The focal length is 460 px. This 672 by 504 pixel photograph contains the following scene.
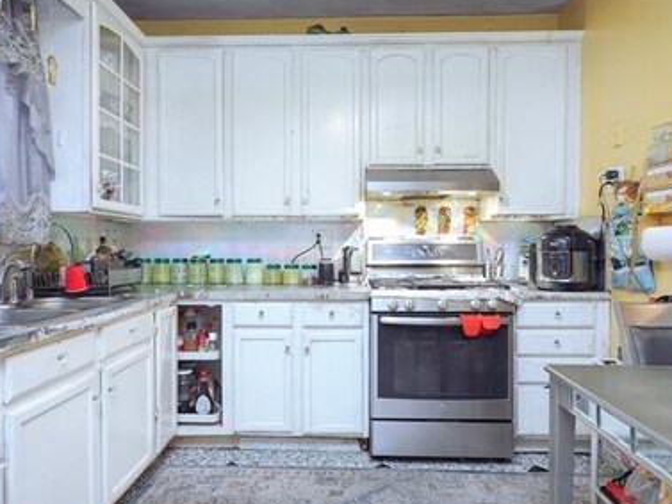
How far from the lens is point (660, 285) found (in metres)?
2.35

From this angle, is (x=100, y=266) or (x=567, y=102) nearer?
(x=100, y=266)

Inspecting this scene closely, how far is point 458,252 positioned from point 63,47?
8.82ft

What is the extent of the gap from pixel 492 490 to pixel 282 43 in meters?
2.99

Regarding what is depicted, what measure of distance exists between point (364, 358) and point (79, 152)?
194 centimetres

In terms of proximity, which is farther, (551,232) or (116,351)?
(551,232)

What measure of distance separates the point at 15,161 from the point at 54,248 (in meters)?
0.55

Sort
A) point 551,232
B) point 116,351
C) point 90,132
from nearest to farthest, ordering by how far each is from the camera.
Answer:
1. point 116,351
2. point 90,132
3. point 551,232

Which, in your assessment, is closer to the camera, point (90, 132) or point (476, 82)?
point (90, 132)

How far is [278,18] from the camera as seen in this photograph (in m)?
3.46

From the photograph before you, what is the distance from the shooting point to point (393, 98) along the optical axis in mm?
3141

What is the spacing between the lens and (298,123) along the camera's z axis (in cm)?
314

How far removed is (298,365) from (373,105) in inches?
70.5

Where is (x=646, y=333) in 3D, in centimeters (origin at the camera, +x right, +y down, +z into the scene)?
(112, 30, 170)

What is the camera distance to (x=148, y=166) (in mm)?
3146

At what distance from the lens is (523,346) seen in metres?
2.75

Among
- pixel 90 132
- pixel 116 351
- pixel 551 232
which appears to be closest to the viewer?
pixel 116 351

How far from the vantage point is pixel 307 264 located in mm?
3351

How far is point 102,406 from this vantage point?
189 centimetres

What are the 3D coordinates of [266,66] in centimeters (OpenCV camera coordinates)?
(-48, -127, 313)

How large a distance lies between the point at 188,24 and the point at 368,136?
5.48ft

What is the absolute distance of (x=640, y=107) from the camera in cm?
248

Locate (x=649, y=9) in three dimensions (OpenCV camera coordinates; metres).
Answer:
(1.63, -1.26, 2.43)
